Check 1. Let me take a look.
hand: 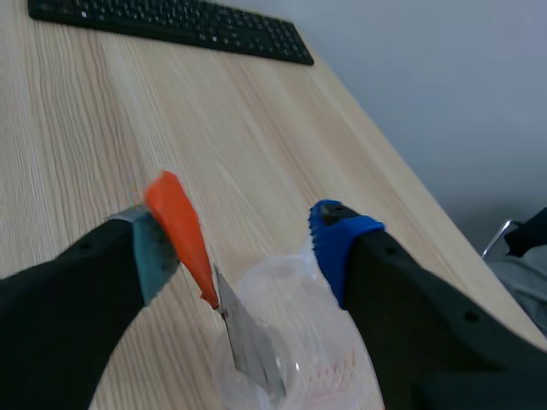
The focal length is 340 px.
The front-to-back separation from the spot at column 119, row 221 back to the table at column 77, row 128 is 0.198m.
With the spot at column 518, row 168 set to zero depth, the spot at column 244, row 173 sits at -0.404m.
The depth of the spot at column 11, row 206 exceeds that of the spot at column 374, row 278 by 0.142m.
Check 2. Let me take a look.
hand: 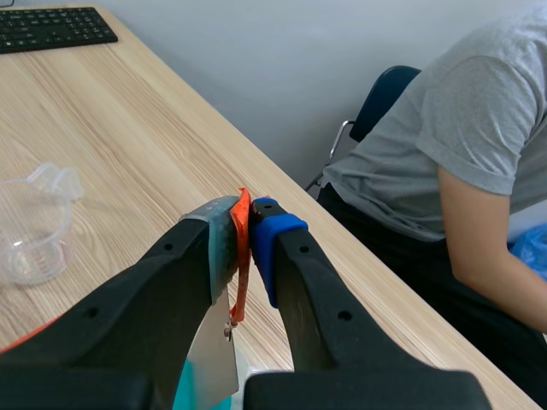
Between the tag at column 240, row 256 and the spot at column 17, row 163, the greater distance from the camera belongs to the spot at column 17, row 163.
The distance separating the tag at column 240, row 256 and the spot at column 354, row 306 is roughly 0.062m.
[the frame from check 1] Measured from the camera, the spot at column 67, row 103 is 0.320m away.
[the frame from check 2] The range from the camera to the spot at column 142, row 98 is 0.605m.
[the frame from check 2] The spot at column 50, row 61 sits 0.596m from the camera.
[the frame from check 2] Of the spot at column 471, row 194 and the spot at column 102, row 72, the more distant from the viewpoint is the spot at column 102, row 72.
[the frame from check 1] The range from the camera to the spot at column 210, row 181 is 0.337m.
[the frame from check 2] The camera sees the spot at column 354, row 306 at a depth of 0.069m.
